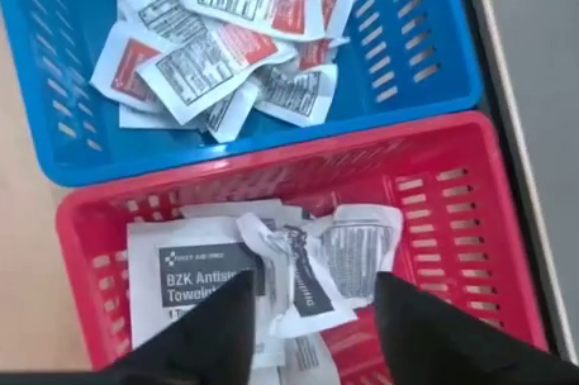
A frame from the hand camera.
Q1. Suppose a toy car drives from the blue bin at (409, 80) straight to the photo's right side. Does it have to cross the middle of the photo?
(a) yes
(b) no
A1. b

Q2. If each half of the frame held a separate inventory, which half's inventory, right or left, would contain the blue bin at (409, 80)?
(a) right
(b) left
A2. a

